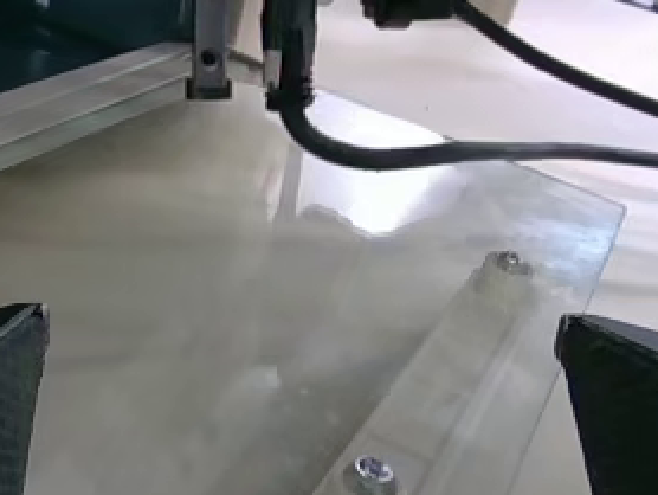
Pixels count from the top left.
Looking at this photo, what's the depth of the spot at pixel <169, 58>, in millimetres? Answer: About 293 mm
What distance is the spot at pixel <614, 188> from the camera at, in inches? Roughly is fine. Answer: About 16 in
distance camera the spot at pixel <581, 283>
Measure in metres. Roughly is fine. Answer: About 0.32 m
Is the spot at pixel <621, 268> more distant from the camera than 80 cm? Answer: No
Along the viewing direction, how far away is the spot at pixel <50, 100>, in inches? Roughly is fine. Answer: About 9 in
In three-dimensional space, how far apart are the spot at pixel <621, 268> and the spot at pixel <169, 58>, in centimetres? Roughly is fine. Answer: About 17 cm
